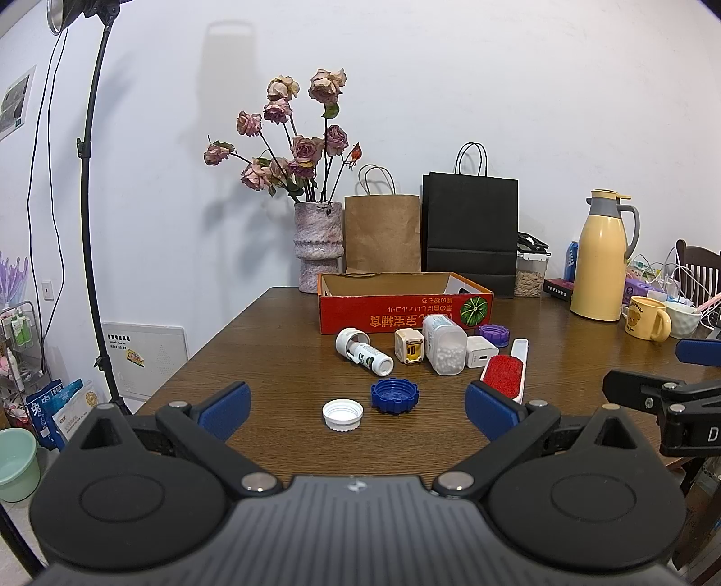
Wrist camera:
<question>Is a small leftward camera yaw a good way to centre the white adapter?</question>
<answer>no</answer>
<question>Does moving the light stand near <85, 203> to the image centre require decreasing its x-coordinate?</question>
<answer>no</answer>
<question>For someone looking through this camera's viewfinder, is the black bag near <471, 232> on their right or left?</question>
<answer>right</answer>
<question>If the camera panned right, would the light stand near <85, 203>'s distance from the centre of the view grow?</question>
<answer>yes</answer>
